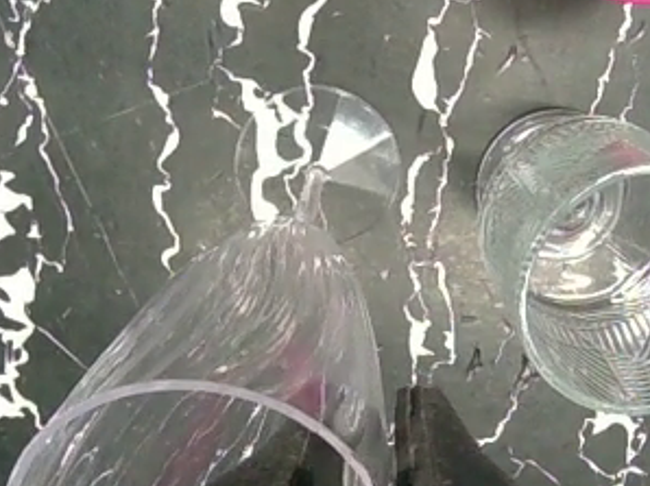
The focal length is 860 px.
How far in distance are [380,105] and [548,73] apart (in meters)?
0.060

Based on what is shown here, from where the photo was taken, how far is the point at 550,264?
1.045 feet

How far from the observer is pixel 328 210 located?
12.54 inches

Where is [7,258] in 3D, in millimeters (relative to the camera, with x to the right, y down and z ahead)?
(-116, 6, 328)

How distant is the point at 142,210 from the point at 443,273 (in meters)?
0.113

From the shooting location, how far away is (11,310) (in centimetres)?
33.4

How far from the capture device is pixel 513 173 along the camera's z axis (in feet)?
0.854

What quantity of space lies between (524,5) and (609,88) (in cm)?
4.3

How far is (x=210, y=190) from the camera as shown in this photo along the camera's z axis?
318mm

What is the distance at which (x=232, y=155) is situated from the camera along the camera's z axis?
1.030 ft

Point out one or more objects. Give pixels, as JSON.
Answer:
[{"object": "clear patterned tumbler", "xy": [629, 260]}, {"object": "clear wine glass", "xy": [230, 395]}]

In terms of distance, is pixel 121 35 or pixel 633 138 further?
pixel 121 35

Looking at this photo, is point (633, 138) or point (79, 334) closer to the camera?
point (633, 138)

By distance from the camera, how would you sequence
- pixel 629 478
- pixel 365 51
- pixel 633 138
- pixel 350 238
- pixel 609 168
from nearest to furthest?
pixel 609 168 → pixel 633 138 → pixel 365 51 → pixel 350 238 → pixel 629 478

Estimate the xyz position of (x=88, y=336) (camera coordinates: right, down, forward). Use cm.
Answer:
(-9.0, 3.6, 33.6)

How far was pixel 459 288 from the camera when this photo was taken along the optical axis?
1.070 ft

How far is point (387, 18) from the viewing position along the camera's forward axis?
298mm

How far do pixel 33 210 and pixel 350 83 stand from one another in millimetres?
123
